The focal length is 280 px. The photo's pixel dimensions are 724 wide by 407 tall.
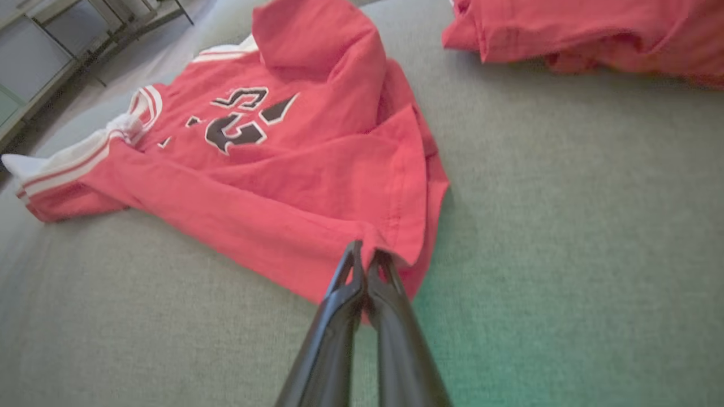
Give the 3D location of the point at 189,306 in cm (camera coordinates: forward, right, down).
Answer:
(17.2, -10.8, 5.0)

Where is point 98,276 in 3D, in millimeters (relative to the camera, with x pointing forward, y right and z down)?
(208, -204, 39)

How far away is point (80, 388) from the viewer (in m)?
0.175

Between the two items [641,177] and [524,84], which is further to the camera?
[524,84]

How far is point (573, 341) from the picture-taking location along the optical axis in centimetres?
11.2

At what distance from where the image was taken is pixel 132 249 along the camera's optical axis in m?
0.208

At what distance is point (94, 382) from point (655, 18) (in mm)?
375

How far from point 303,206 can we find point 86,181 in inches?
8.82

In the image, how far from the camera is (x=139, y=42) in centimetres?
207.4

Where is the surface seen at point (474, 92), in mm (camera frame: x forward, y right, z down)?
(181, 73, -87)

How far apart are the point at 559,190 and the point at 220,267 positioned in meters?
0.198

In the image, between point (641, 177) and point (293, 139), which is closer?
point (641, 177)

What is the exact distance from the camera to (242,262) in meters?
0.162

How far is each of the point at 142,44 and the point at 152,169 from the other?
269.8 centimetres

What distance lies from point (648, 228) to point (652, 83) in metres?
0.095

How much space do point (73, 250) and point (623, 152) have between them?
399 millimetres

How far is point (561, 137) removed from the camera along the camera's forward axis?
5.89 inches

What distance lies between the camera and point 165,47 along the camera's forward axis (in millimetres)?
1775

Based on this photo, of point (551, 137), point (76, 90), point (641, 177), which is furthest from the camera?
point (76, 90)

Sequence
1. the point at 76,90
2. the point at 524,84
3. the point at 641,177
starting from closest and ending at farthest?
1. the point at 641,177
2. the point at 524,84
3. the point at 76,90

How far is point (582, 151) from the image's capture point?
0.469 feet

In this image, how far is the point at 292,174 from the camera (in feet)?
0.539
